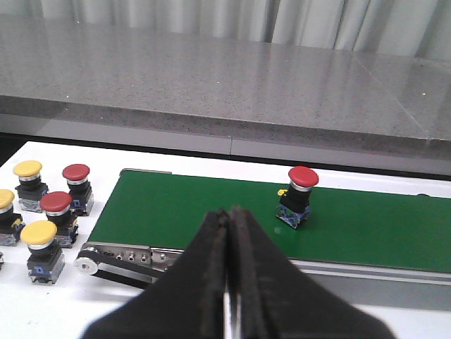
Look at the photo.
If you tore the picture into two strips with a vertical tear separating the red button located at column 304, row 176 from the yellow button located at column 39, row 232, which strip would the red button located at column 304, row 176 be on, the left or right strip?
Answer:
right
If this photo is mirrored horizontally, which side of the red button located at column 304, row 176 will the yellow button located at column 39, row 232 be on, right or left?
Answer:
right
